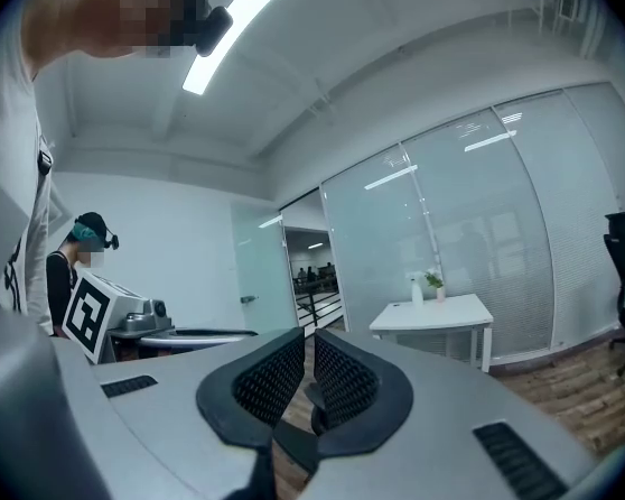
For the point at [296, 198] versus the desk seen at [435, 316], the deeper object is the point at [296, 198].
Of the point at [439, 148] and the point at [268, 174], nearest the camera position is the point at [439, 148].
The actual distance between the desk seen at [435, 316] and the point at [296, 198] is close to 207 cm.
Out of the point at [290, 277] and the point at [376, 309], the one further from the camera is the point at [290, 277].
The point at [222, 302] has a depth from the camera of 165 cm.
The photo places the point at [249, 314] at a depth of 186 cm.
